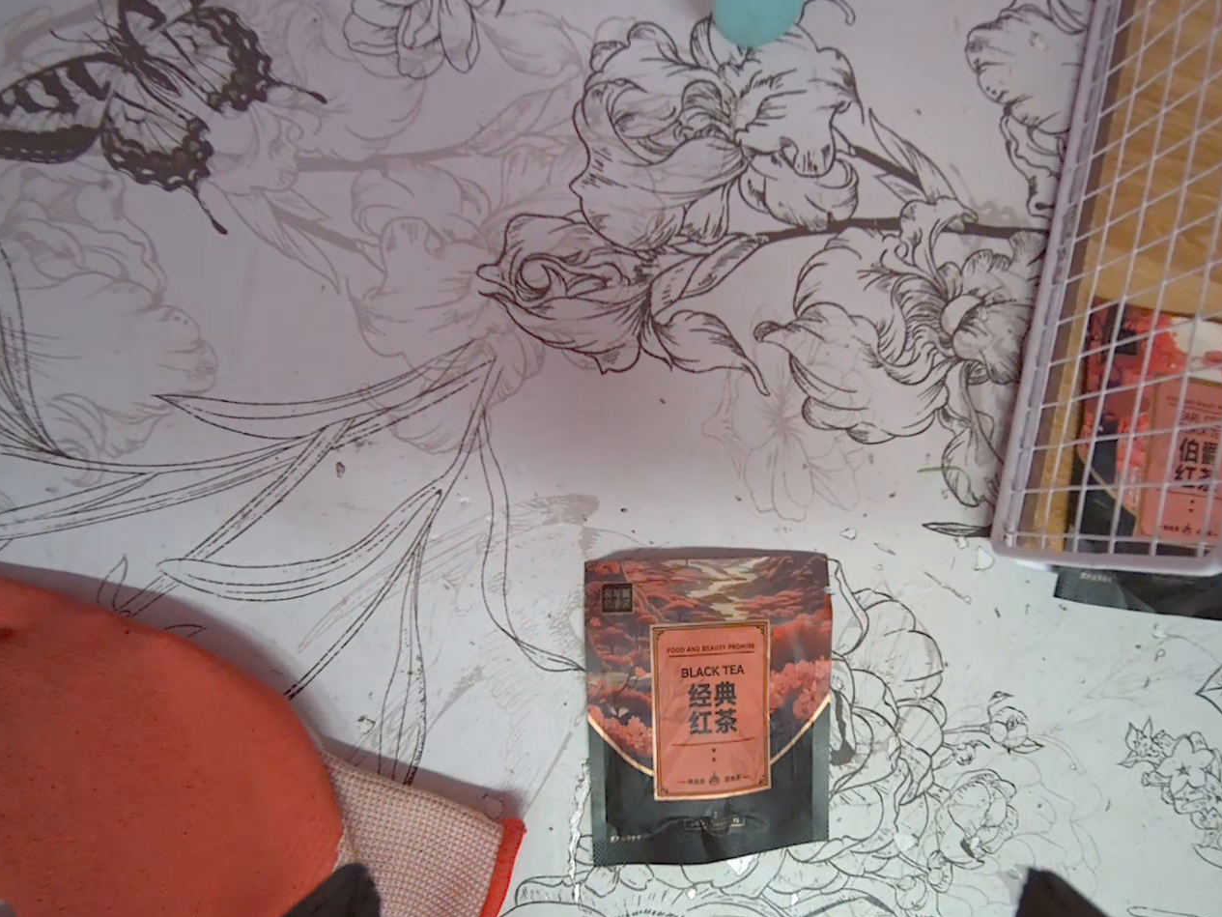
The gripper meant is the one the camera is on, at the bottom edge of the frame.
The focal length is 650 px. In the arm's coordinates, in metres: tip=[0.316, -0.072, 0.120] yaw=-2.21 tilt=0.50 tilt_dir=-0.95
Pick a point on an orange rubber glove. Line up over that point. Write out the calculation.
Orange rubber glove: at (103, 784)
Where the gripper would land: (646, 715)
Offset right in the picture ≈ -0.144 m
Offset up in the picture ≈ -0.009 m
Picture right, in the arm's axes = (cos(yaw), sin(yaw)) = (cos(-2.21), sin(-2.21)) = (-0.597, -0.803)
Picture up, in the arm's axes = (-sin(yaw), cos(yaw)) = (0.803, -0.597)
Move = offset right · picture right + offset up · picture up = -0.144 · (-0.597, -0.803) + (-0.009) · (0.803, -0.597) = (0.079, 0.121) m
Goal = tip + move = (0.316, -0.072) + (0.079, 0.121) = (0.395, 0.049) m
Length of the move = √(0.079² + 0.121²) = 0.145 m
Lined up to begin with (within 0.02 m)? 0.145 ≥ 0.02, so no
